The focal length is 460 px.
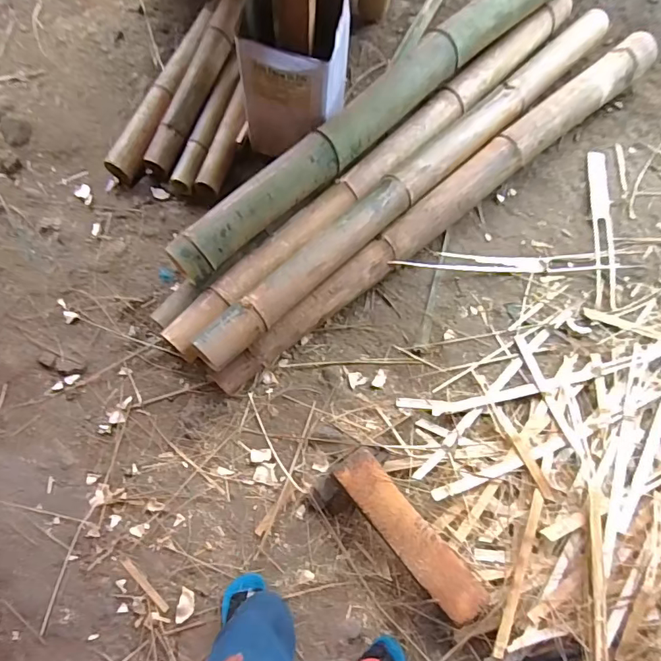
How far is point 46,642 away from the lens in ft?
3.23

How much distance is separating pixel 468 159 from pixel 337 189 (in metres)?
0.38

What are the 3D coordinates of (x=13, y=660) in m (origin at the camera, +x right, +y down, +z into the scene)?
(-0.772, 0.801, 0.966)

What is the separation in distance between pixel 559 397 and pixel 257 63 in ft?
3.74

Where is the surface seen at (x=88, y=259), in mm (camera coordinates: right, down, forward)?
(-713, -198, 1353)

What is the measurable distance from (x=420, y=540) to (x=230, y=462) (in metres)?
0.51

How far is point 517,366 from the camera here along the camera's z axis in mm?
1292

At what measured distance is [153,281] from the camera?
52.90 inches

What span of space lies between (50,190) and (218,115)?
57.5 centimetres

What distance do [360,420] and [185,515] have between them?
513 mm

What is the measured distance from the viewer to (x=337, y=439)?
117.9 centimetres

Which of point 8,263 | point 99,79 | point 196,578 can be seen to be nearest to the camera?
point 196,578

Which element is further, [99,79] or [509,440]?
[99,79]

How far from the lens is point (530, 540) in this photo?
1.08 metres

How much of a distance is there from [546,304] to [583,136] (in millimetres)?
624

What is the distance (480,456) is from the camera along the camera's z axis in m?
1.17

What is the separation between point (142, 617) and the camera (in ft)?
3.38

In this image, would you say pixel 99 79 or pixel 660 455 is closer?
pixel 660 455

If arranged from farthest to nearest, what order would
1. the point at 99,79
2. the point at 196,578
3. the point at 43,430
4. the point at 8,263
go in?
the point at 99,79 → the point at 8,263 → the point at 43,430 → the point at 196,578

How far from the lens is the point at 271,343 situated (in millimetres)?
1183

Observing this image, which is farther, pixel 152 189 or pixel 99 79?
pixel 99 79

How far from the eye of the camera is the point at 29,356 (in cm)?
124.0

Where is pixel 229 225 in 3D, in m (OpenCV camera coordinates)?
(-0.250, -0.242, 1.149)
